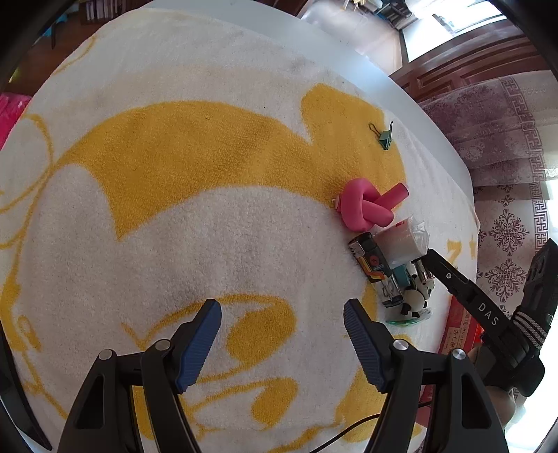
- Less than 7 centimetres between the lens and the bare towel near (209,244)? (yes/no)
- No.
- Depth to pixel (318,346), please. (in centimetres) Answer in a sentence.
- The camera sees pixel (318,346) at a depth of 16.0 centimetres.
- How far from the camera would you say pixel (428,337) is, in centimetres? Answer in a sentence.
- The z-distance from the camera to pixel (428,337) is 23.5 centimetres.
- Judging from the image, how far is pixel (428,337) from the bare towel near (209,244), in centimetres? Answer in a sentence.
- Between pixel (428,337) and the bare towel near (209,244), the distance is 30.7 centimetres.
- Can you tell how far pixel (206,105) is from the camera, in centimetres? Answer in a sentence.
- Pixel (206,105) is at a depth of 13.5 centimetres.
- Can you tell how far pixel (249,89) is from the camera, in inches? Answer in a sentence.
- From the viewpoint of this photo, pixel (249,89) is 5.9 inches away.
